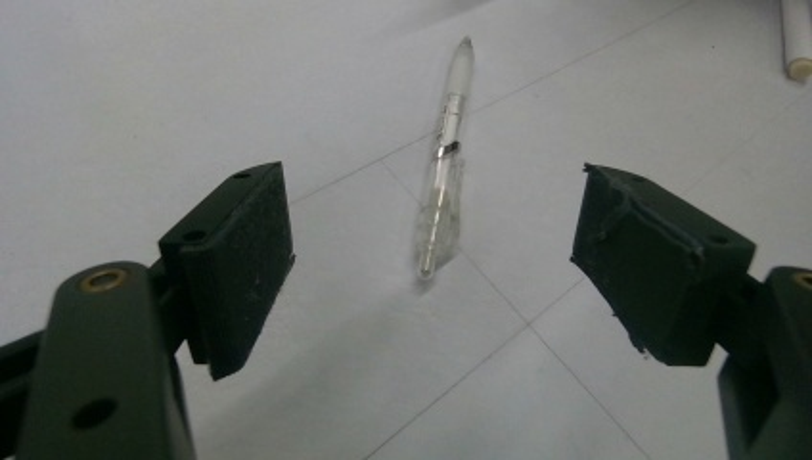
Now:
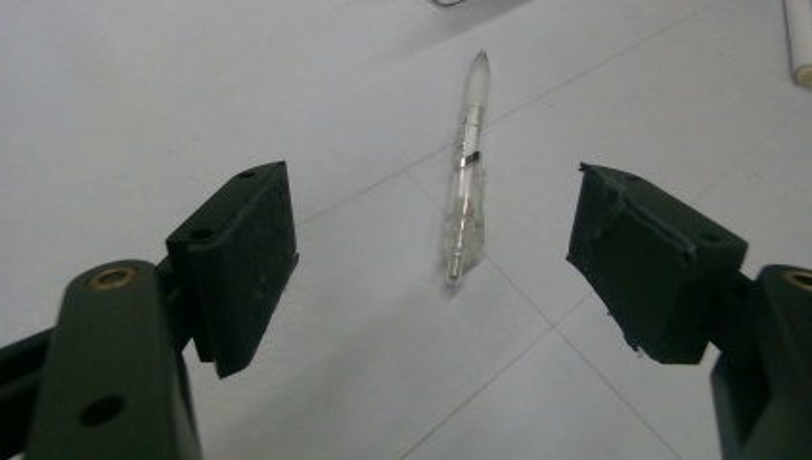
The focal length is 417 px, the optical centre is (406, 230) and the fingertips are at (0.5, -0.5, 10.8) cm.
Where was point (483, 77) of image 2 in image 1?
[467, 64]
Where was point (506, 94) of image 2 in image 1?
[490, 83]
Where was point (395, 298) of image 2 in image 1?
[364, 292]
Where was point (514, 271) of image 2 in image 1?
[489, 266]
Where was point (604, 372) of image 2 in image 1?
[578, 373]
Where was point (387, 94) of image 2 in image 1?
[366, 80]
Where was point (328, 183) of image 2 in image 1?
[300, 171]
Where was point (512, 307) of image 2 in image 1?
[485, 304]
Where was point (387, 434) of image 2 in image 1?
[352, 435]
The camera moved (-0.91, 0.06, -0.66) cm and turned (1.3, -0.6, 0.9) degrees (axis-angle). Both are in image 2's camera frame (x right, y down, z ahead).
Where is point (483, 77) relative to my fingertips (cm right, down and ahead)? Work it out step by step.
In image 1: (467, 64)
Lens distortion: small
Without the rotation = (467, 64) rotated by (-1.3, 0.6, -0.9) degrees = (468, 74)
Parallax in x = 468 - 483 = -15 px
Pixels from centre = 468 - 406 = 62 px
Depth = (focal length · move right - pixels from centre · move ahead) / parallax = (417 · (-0.91) - 62 · (-0.66)) / (-15) = (-379.47 - (-40.92)) / (-15) = -338.55 / (-15) = 22.6 cm
Right of the camera = (x - centre x) · depth / focal length = (483 - 406) · 22.6 / 417 = 4.2 cm
Down from the camera = (y - centre y) · depth / focal length = (77 - 230) · 22.6 / 417 = -8.3 cm
From the fingertips = (right, down, depth) - fingertips = (4.2, -8.3, 22.6) - (0.5, -0.5, 10.8) = (3.7, -7.8, 11.8) cm
Between the fingers? no
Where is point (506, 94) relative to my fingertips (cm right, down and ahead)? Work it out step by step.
In image 1: (490, 83)
Lens distortion: small
Without the rotation = (490, 83) rotated by (-1.3, 0.6, -0.9) degrees = (492, 92)
Parallax in x = 492 - 506 = -14 px
Pixels from centre = 492 - 406 = 86 px
Depth = (focal length · move right - pixels from centre · move ahead) / parallax = (417 · (-0.91) - 86 · (-0.66)) / (-14) = (-379.47 - (-56.76)) / (-14) = -322.71 / (-14) = 23.1 cm
Right of the camera = (x - centre x) · depth / focal length = (506 - 406) · 23.1 / 417 = 5.5 cm
Down from the camera = (y - centre y) · depth / focal length = (94 - 230) · 23.1 / 417 = -7.5 cm
From the fingertips = (right, down, depth) - fingertips = (5.5, -7.5, 23.1) - (0.5, -0.5, 10.8) = (5.0, -7.0, 12.3) cm
Between the fingers? no
